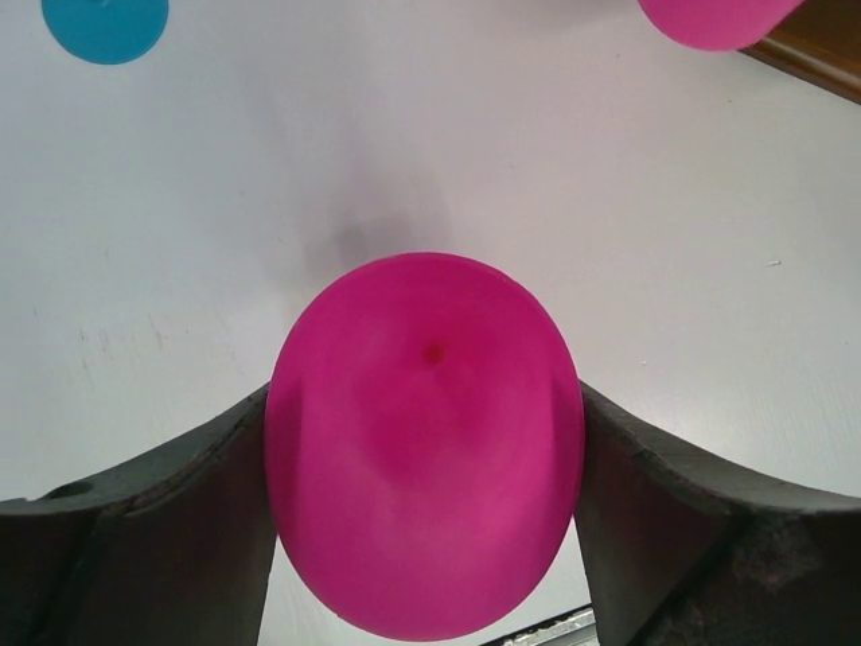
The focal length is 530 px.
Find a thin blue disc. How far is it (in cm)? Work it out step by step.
Pixel: (105, 32)
Edges: (51, 32), (162, 32)
Apparent span = 162 - 51 = 111 px
Physical span: about 6.6 cm
Depth = focal length * physical span / apparent span = 530 * 6.6 / 111 = 31.5 cm
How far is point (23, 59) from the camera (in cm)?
32.3
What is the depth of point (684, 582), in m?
0.073
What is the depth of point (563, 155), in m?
0.347
